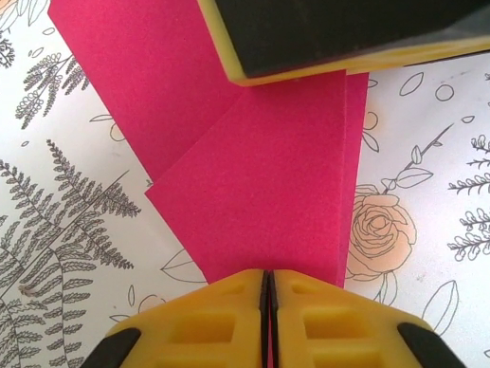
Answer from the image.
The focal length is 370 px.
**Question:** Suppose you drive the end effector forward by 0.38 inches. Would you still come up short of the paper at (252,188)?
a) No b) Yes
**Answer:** b)

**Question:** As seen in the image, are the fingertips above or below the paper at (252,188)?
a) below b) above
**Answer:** a)

